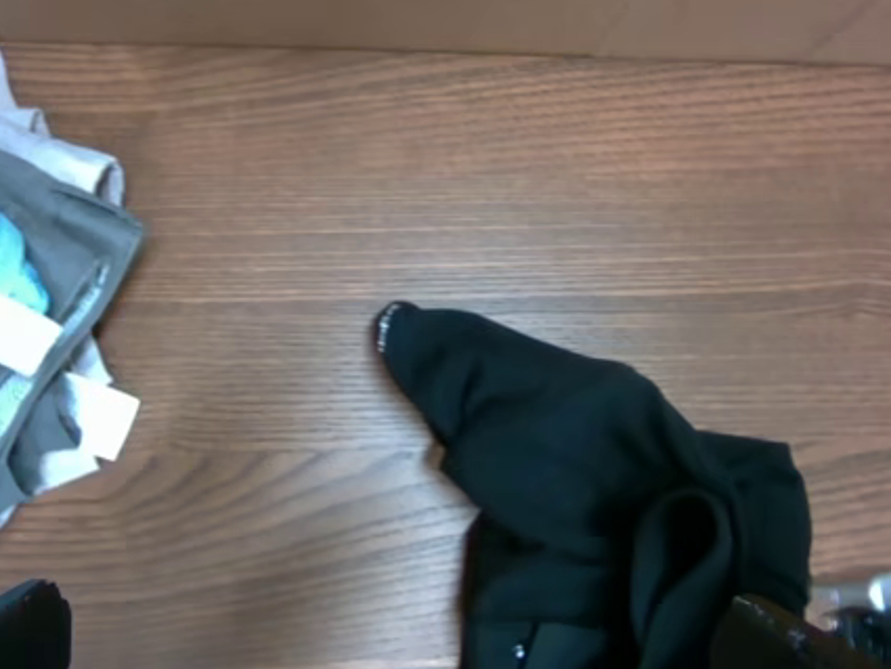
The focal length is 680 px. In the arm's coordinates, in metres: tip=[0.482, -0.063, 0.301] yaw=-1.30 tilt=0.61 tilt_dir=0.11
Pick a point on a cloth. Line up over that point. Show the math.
Cloth: at (642, 521)
Where the gripper would land: (336, 515)
Gap right in the image: about 0.153 m
Gap up in the image: about 0.001 m
Image right, in the arm's axes = (cos(yaw), sin(yaw)) = (cos(-1.30), sin(-1.30)) = (0.267, -0.964)
Image up, in the arm's axes = (-sin(yaw), cos(yaw)) = (0.964, 0.267)
Move = gap right * image right + gap up * image up = 0.153 * (0.267, -0.964) + 0.001 * (0.964, 0.267) = (0.042, -0.147) m
New position = tip + move = (0.482, -0.063) + (0.042, -0.147) = (0.524, -0.210) m
Distance to move = sqrt(0.042^2 + (-0.147)^2) = 0.153 m
Lined up to begin with (within 0.02 m)? 0.153 >= 0.02, so no
